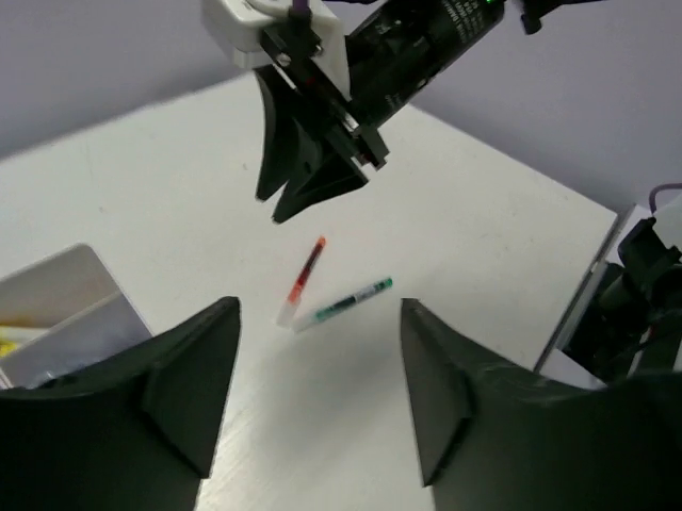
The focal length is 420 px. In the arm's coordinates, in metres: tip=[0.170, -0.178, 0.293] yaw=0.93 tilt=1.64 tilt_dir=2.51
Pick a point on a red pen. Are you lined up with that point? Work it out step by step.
Red pen: pixel (292, 302)
Going straight down, the gripper lands at: (280, 504)
Error right in the image ≈ -0.004 m
Error up in the image ≈ 0.208 m
Image right, in the arm's axes = (cos(yaw), sin(yaw)) = (cos(0.93), sin(0.93)) = (0.598, 0.802)
Image up, in the arm's axes = (-sin(yaw), cos(yaw)) = (-0.802, 0.598)
Move = error right * image right + error up * image up = -0.004 * (0.598, 0.802) + 0.208 * (-0.802, 0.598) = (-0.169, 0.121) m
New position = tip + move = (0.170, -0.178) + (-0.169, 0.121) = (0.001, -0.057) m
Distance to move = sqrt((-0.169)^2 + 0.121^2) = 0.208 m
Lined up (within 0.02 m)? 0.208 >= 0.02, so no
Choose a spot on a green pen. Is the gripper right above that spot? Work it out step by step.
Green pen: pixel (370, 292)
Going straight down, the gripper lands at: (280, 504)
Error right in the image ≈ 0.088 m
Error up in the image ≈ 0.232 m
Image right, in the arm's axes = (cos(yaw), sin(yaw)) = (cos(0.93), sin(0.93)) = (0.598, 0.802)
Image up, in the arm's axes = (-sin(yaw), cos(yaw)) = (-0.802, 0.598)
Move = error right * image right + error up * image up = 0.088 * (0.598, 0.802) + 0.232 * (-0.802, 0.598) = (-0.133, 0.209) m
New position = tip + move = (0.170, -0.178) + (-0.133, 0.209) = (0.037, 0.031) m
Distance to move = sqrt((-0.133)^2 + 0.209^2) = 0.248 m
Lined up (within 0.02 m)? 0.248 >= 0.02, so no
